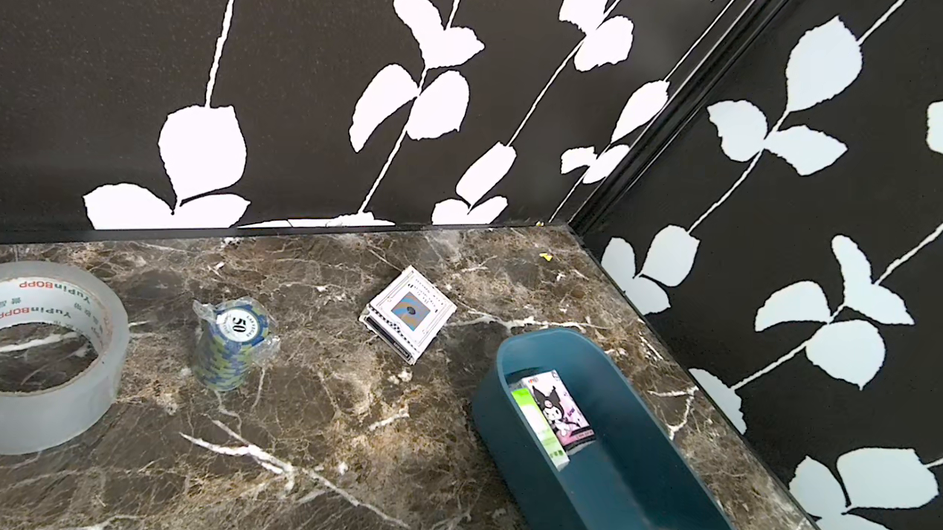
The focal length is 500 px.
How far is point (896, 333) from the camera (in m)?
0.606
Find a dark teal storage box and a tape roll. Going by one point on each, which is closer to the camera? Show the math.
Dark teal storage box: at (625, 489), depth: about 48.8 cm
Tape roll: at (10, 294), depth: about 30.8 cm
Depths: 30.8 < 48.8
Answer: tape roll
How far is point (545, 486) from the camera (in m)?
0.385
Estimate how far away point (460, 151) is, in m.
0.602
